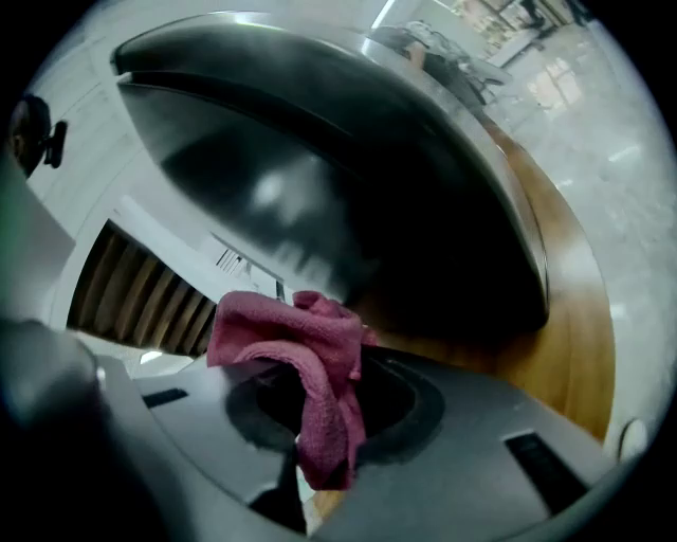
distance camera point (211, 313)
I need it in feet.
About 7.1 feet
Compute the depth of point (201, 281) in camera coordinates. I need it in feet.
About 2.9 feet
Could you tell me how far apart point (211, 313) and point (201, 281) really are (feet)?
About 5.9 feet
